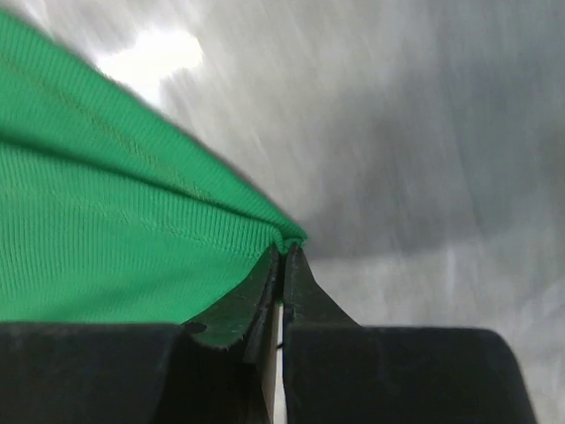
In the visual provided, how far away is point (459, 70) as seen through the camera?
4.85 inches

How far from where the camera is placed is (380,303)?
0.163 m

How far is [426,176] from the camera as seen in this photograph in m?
0.139

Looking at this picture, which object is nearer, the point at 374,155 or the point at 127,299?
the point at 374,155

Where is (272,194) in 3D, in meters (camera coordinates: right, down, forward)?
(-0.004, -0.006, 0.143)

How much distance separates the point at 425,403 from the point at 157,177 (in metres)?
0.129

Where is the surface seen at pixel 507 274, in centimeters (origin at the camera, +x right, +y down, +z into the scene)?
(9.2, 2.6, 15.6)

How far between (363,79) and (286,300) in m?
0.076

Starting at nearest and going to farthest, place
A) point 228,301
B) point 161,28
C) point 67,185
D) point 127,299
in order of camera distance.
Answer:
point 228,301
point 161,28
point 67,185
point 127,299

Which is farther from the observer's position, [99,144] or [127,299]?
[127,299]

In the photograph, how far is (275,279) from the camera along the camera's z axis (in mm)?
110

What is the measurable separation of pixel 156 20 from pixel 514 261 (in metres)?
0.158

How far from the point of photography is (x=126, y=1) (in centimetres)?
11.8

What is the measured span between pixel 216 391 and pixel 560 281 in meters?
0.164

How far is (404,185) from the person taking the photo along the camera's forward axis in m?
0.141

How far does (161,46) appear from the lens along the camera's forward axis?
0.403ft

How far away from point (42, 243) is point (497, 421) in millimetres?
162

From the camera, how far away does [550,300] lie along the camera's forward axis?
0.527 feet

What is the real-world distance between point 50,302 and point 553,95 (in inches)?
8.08

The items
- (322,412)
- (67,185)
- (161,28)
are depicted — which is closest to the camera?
(322,412)

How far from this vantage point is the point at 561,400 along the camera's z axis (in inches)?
7.34

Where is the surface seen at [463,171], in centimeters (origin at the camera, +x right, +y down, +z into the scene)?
(6.5, -1.5, 13.8)
